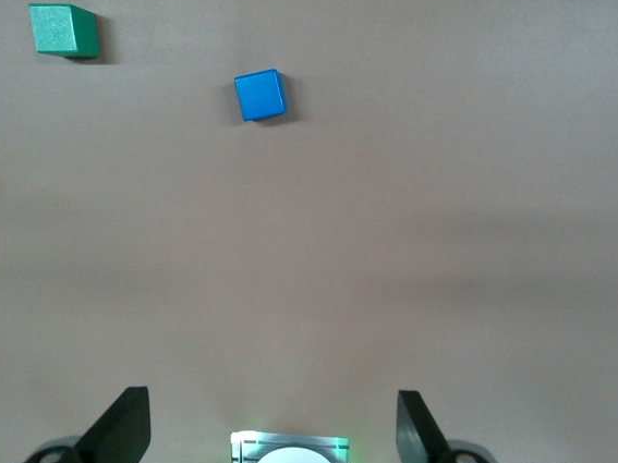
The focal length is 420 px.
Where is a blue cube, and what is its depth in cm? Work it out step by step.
Position in the image: (261, 90)
Endpoints: (256, 73), (266, 117)
Apparent size = sqrt((266 - 256)**2 + (117 - 73)**2) = 45 px
Actual size ~ 4.8 cm
Distance = focal length * actual size / apparent size = 420 * 4.8 / 45 = 44.8 cm
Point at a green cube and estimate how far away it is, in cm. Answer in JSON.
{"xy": [64, 28], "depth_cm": 46.5}
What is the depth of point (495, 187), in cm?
55.3
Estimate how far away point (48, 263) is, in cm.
61.5
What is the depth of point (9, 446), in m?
0.729
